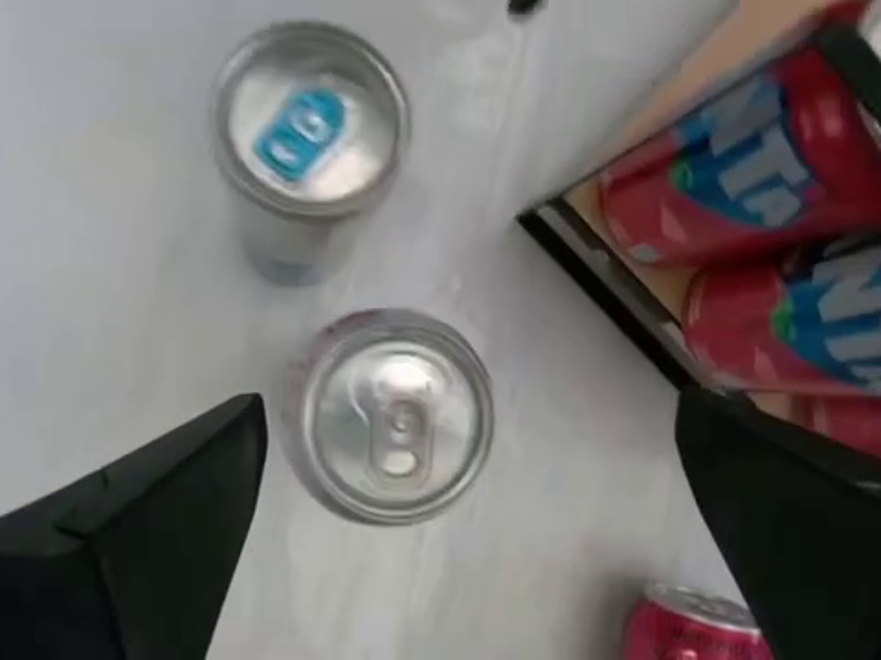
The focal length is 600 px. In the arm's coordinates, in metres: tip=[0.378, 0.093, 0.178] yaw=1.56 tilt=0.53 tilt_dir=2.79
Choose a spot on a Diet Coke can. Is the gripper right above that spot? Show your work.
Diet Coke can: at (393, 417)
Spot straight below the gripper: (417, 426)
Error right in the image ≈ -0.006 m
Error up in the image ≈ 0.003 m
Image right, in the arm's axes = (cos(yaw), sin(yaw)) = (cos(1.56), sin(1.56)) = (0.011, 1.000)
Image up, in the arm's axes = (-sin(yaw), cos(yaw)) = (-1.000, 0.011)
Move = error right * image right + error up * image up = -0.006 * (0.011, 1.000) + 0.003 * (-1.000, 0.011) = (-0.003, -0.006) m
New position = tip + move = (0.378, 0.093) + (-0.003, -0.006) = (0.375, 0.087) m
Distance to move = sqrt((-0.003)^2 + (-0.006)^2) = 0.007 m
Lined up (within 0.02 m)? 0.007 < 0.02, so yes
